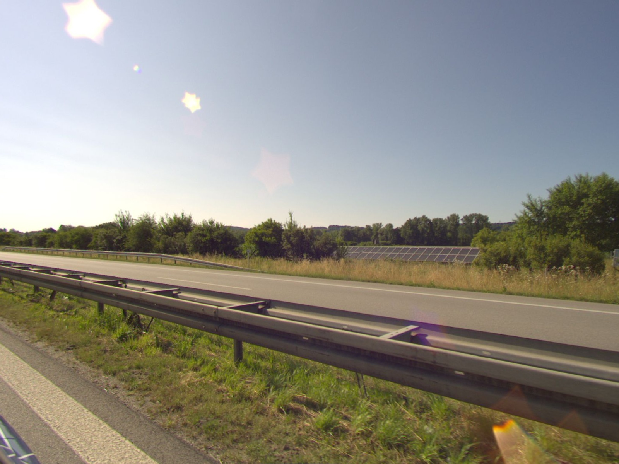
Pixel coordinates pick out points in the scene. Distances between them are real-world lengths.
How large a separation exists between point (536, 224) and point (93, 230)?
7934 centimetres

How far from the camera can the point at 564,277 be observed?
1968 centimetres

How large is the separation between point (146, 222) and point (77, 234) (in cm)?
2054

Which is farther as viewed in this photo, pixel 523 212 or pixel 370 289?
pixel 523 212

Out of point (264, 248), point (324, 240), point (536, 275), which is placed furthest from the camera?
point (264, 248)

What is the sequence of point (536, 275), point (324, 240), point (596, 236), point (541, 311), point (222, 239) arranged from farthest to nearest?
point (596, 236) > point (222, 239) > point (324, 240) > point (536, 275) > point (541, 311)

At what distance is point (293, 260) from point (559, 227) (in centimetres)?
5740

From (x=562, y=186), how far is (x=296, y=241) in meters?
59.1

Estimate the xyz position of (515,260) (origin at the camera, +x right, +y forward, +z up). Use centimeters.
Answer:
(1211, 2310, -162)

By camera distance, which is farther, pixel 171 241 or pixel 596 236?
pixel 596 236

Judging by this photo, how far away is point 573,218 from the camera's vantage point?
66575 millimetres

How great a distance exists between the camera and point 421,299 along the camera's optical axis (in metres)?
11.3

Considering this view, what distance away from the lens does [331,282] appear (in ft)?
54.7

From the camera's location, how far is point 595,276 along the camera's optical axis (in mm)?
18496

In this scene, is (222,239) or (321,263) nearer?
(321,263)

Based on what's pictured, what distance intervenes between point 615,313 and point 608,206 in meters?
74.5

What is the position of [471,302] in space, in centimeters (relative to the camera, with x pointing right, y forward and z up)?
(456, 1103, -193)

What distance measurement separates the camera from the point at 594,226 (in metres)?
64.4

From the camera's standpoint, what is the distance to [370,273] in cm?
2407

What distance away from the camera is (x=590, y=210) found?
208ft

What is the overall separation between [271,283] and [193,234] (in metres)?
28.3

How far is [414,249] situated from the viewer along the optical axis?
46.8 meters

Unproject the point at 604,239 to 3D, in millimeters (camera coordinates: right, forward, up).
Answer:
(49971, 66862, -1191)
